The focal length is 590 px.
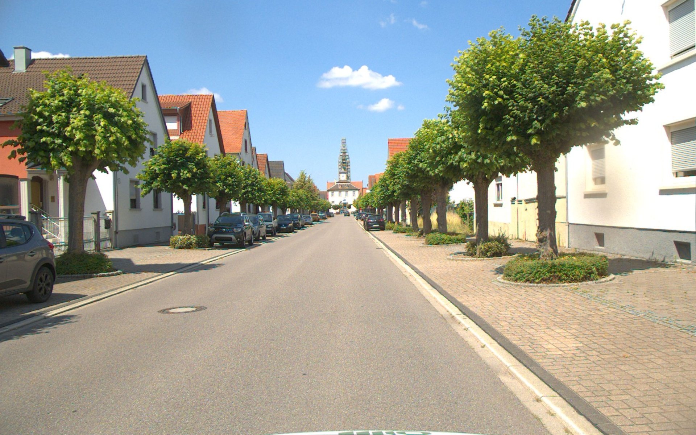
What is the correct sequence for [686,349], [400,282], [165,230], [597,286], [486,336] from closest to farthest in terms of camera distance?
[686,349] < [486,336] < [597,286] < [400,282] < [165,230]

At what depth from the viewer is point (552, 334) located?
708 cm

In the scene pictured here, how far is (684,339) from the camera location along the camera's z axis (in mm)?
6439

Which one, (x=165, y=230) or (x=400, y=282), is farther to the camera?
(x=165, y=230)

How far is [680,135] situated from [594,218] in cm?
480

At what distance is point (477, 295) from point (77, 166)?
11.4m

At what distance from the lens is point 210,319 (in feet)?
27.3

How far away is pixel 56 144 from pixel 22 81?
1756cm

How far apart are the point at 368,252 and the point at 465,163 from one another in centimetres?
740

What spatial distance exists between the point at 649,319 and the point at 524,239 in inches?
708

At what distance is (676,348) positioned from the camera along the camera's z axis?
6.10 metres

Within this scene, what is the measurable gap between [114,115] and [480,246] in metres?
11.1

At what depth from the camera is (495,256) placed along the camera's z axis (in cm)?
1746

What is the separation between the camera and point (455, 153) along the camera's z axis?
17508 mm

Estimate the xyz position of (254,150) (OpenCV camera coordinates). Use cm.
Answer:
(-1148, -701, 6772)

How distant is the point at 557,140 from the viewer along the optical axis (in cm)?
1127

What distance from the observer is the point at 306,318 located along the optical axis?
831 cm

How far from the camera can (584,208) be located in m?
18.6

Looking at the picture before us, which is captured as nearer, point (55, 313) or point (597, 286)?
point (55, 313)

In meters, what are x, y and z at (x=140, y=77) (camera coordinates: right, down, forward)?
(-11.03, -6.73, 30.29)

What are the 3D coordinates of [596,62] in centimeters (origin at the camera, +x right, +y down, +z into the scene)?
(452, -269, 1092)

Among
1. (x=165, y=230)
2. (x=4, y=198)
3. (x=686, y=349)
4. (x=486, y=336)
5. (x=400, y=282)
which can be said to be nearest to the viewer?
(x=686, y=349)

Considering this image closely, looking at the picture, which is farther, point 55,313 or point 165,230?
point 165,230
